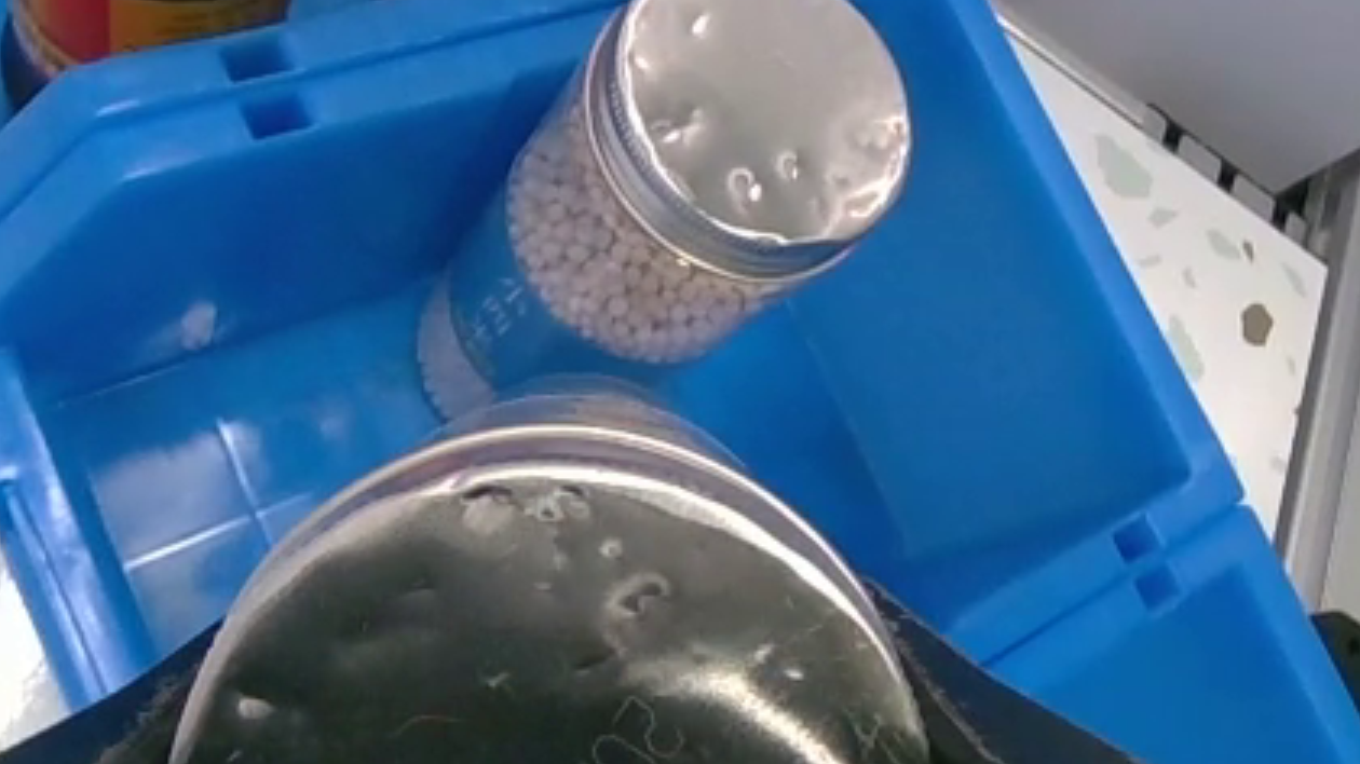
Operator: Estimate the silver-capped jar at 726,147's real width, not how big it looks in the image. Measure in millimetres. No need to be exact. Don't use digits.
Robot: fifty-one millimetres
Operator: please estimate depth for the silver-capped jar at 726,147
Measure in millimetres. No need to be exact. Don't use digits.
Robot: two hundred eight millimetres
